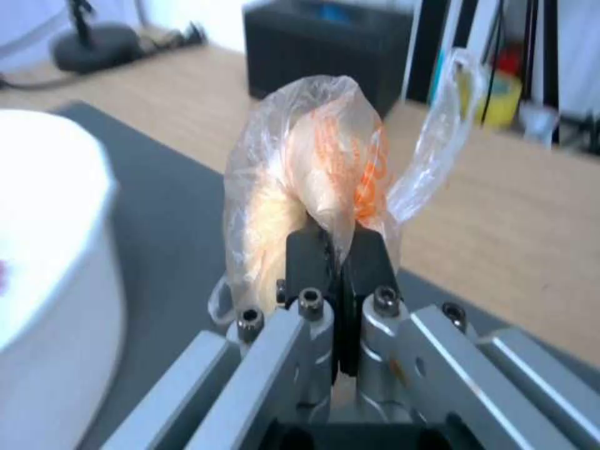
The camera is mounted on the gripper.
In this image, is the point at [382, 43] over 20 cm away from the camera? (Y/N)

Y.

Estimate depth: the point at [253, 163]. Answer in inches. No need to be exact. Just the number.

6

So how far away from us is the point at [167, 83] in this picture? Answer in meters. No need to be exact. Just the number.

0.49

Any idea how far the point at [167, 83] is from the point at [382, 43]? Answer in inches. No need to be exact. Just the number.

14

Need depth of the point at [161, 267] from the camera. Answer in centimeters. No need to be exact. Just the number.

25

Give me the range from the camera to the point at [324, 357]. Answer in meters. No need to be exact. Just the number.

0.09

